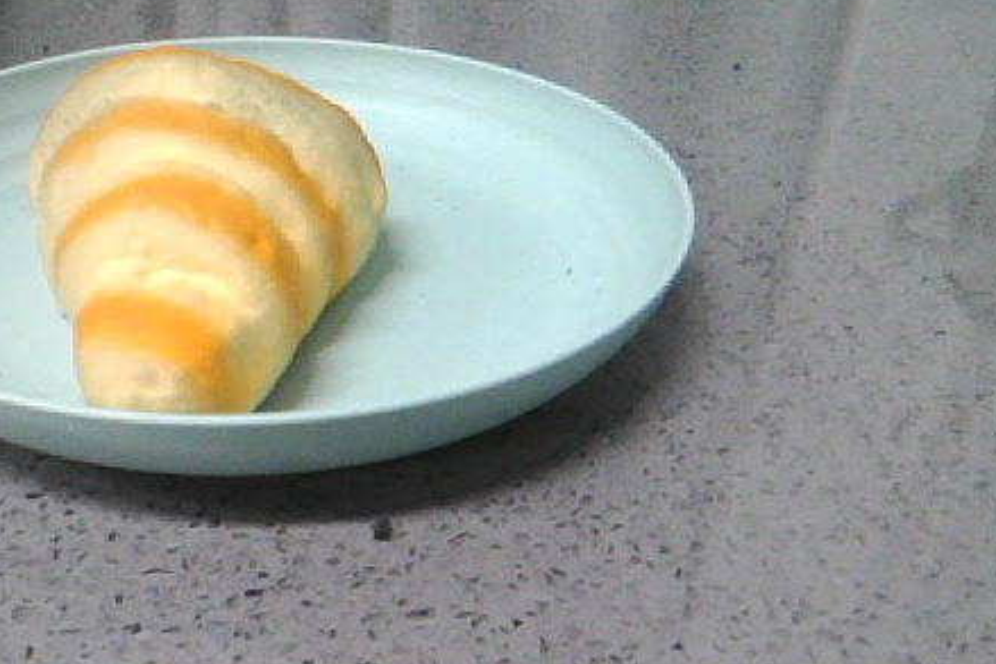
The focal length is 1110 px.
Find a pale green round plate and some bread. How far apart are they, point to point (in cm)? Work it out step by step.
Pale green round plate: at (541, 218), depth ≈ 29.4 cm
Bread: at (207, 196), depth ≈ 21.8 cm
Difference in the image plane ≈ 7.8 cm
Depth difference = 29.4 - 21.8 = 7.6 cm
Total distance = sqrt(difference in the image plane^2 + depth difference^2) = sqrt(7.8^2 + 7.6^2) = 10.9 cm
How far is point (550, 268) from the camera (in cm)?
27.5
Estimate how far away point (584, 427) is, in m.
0.23
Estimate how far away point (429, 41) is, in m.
0.43
